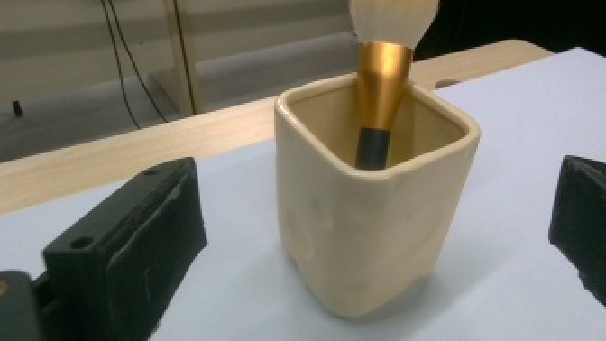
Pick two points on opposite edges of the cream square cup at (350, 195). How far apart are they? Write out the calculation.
Physical size ≈ 9.7 cm
Opposite edges: (279, 198), (461, 192)
Size in pixels = √((461 − 279)² + (198 − 192)²) = 182 px
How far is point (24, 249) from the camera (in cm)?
24.3
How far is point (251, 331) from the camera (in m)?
0.212
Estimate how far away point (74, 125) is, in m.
1.426
